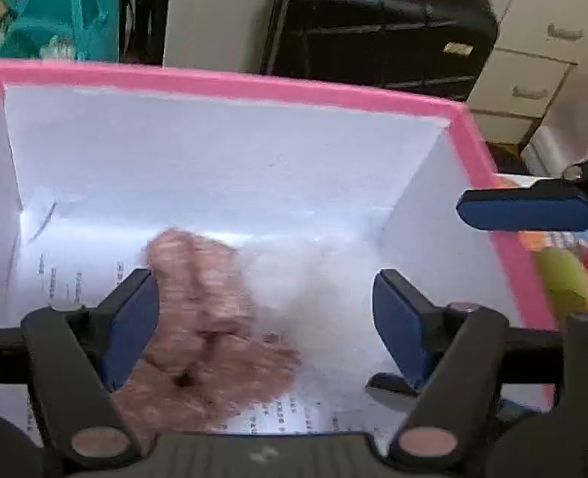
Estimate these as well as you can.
Based on this photo, what's the distance between the pink box at [225, 82] and the black suitcase at [378, 19] (millimeters)? A rough figure will do. Tell me briefly. -> My estimate is 634 millimeters.
Based on this photo, what's the distance between the pink floral cloth at [206, 325] and the surface at [78, 38] (millimeters)? A rough figure will do. Tell me briefly. -> My estimate is 677 millimeters.
Based on this photo, what's the distance between the surface at [583, 191] and the surface at [259, 149] (millimeters)? A rough figure will do. Tell me briefly. -> My estimate is 139 millimeters.
Based on this photo, what's the distance between the surface at [359, 48] and the surface at [553, 52] (millimeters)? A rough figure will do. Tell me briefly. -> My estimate is 621 millimeters.
Based on this photo, what's the distance between the surface at [99, 155] and the surface at [217, 247] (millimeters)? A rough figure will do. Tell me briefly. -> My estimate is 67 millimeters.
Let me know the depth of the black suitcase at [378, 19]. (Unit: millimeters) A rough figure will do. Tell me briefly. -> The depth is 774 millimeters.
Give me the depth of the surface at [78, 38]. (Unit: millimeters) A rough figure will do. Tell me briefly. -> The surface at [78, 38] sits about 745 millimeters away.
